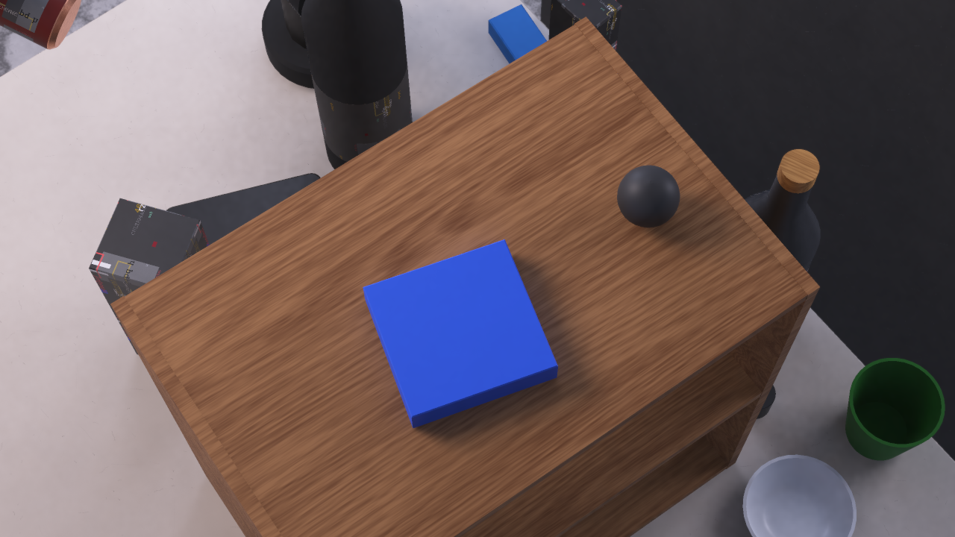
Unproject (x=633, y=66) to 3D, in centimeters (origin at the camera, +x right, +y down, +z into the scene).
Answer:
(21.5, -27.9, 215.0)

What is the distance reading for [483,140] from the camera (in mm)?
1110

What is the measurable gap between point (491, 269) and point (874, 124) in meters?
0.814

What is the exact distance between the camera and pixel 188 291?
1063 millimetres

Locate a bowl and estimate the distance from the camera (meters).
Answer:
(798,500), 1.404 meters

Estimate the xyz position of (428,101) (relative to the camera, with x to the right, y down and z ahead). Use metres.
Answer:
(-0.050, -0.170, 1.583)

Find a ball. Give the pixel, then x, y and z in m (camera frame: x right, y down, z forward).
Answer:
(648, 196), at (0.115, -0.048, 1.046)

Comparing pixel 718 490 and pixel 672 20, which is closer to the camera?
pixel 718 490

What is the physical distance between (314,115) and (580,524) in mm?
497

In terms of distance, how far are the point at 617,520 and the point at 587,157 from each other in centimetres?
41.9

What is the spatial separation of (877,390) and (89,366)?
73.0 centimetres

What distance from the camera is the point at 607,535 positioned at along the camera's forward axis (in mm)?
1385

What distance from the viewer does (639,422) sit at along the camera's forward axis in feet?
4.021

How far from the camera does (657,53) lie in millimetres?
2065

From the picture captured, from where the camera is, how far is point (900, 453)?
1.400 meters

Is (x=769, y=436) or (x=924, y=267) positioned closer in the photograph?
(x=769, y=436)

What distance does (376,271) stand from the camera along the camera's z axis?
1.068 meters

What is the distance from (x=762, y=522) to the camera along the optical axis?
1.394 m

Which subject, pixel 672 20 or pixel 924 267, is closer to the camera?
pixel 924 267
